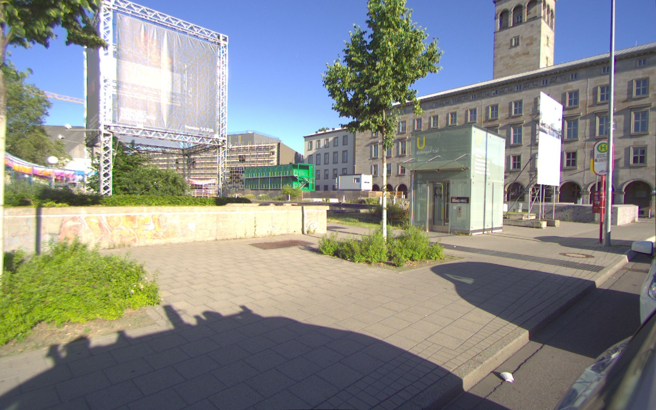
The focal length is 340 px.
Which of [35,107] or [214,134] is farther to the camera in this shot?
[35,107]

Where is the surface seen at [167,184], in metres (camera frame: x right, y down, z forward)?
(-6.95, -0.73, 15.14)

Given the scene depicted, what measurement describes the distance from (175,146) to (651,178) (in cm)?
5368

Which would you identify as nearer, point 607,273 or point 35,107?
point 607,273

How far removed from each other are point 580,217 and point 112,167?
29.0 metres

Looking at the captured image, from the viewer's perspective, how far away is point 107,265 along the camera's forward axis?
235 inches

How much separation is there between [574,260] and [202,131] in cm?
1466

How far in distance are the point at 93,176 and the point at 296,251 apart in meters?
12.6

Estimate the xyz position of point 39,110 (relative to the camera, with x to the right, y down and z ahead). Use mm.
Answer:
(-50195, -15317, 59908)

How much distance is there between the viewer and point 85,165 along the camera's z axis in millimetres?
16869

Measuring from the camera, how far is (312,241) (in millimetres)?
9551

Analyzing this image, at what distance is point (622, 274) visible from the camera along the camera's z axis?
726cm

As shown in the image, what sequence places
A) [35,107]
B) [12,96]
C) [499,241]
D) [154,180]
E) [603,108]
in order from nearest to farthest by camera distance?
[12,96] < [499,241] < [154,180] < [603,108] < [35,107]

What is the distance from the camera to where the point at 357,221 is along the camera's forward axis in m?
17.1

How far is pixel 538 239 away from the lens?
1230 cm

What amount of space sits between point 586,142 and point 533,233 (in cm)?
4332

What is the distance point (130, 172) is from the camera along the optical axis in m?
15.1

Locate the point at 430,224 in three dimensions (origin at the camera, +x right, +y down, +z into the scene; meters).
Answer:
(4.68, 1.01, 14.83)

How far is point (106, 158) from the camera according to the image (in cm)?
1488

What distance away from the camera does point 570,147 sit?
47.9m

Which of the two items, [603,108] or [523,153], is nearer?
[603,108]

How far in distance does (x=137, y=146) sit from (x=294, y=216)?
9.67 metres

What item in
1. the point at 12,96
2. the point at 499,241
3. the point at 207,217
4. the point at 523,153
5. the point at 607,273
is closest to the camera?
the point at 12,96
